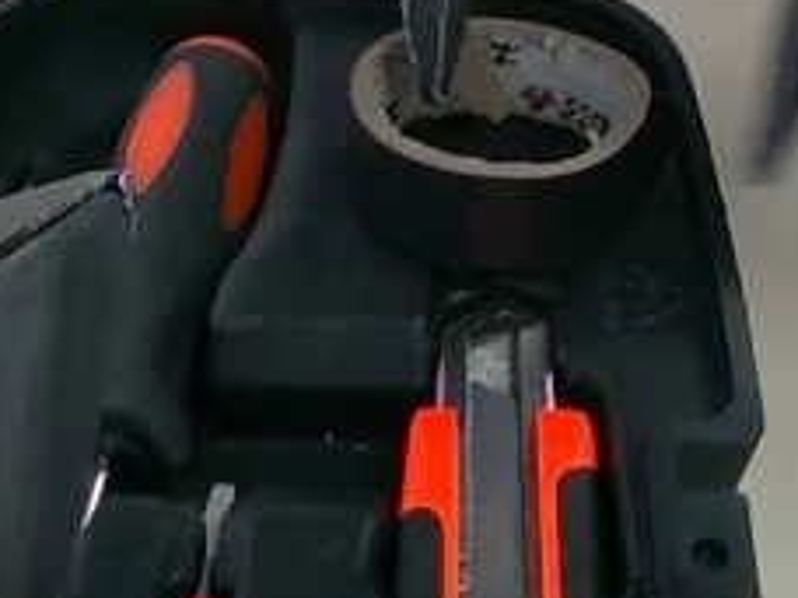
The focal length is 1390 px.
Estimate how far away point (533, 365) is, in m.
0.219
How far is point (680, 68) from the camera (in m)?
0.250
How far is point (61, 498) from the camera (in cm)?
8.7
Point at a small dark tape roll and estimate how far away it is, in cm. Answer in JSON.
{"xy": [544, 85], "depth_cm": 25.6}
